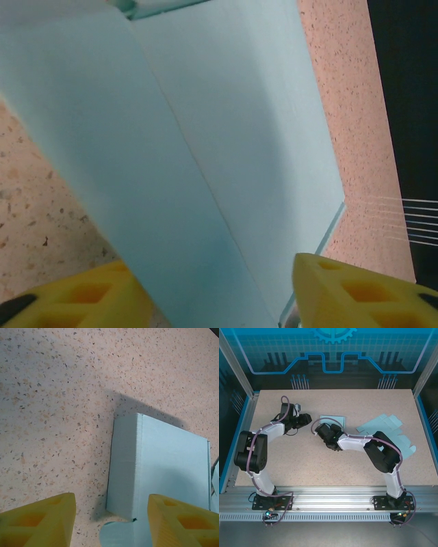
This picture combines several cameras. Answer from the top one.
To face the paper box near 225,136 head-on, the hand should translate 0.001 m right and 0.038 m up.
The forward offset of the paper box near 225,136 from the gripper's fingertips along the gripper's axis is 0.026 m.
